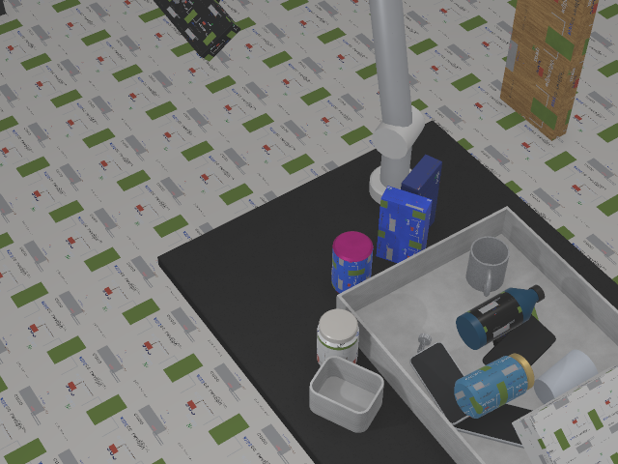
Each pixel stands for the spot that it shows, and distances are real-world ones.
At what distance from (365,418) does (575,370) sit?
1.213 feet

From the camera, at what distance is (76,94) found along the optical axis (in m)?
3.380

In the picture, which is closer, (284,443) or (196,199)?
(284,443)

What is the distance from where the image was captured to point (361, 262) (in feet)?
6.554

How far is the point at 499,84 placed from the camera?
342.3 centimetres

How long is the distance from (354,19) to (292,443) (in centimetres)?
160.8

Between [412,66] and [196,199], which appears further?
[412,66]

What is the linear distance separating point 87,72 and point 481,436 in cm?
204.7

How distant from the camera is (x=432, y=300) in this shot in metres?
2.065

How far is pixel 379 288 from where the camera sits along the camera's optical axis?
203.9 centimetres

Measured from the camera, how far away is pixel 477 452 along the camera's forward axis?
1.849 meters

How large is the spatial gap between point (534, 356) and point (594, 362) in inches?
4.71

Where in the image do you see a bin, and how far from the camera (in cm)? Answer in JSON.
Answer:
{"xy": [346, 393], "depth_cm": 192.5}

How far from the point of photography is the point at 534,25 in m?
3.086

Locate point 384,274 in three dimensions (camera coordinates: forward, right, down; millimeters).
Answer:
(2017, 139, 77)

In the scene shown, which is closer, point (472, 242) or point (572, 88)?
point (472, 242)

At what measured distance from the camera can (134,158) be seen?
10.489 feet

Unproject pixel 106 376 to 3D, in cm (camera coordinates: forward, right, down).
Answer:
(269.3, -49.6, 35.4)

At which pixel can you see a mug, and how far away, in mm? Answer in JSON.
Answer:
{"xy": [488, 264], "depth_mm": 2022}
